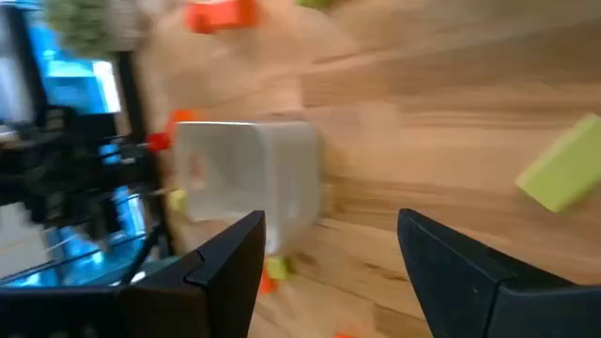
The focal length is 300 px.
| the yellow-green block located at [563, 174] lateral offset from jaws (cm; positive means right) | 16 |
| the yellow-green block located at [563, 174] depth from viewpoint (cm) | 20 |
